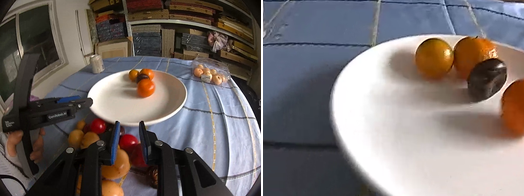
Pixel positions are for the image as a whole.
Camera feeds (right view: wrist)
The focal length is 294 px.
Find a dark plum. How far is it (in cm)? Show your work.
Position in the image: (487, 79)
Edge pixels: (467, 90), (506, 67)
Apparent size = √((506 - 467)² + (90 - 67)²) = 45 px
True size ≈ 4.2 cm
Depth = focal length × true size / apparent size = 294 × 4.2 / 45 = 27.4 cm
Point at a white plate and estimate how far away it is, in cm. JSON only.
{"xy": [441, 149], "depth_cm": 22.1}
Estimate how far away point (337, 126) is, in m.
0.17
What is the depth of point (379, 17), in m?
0.40
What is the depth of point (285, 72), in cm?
27.4
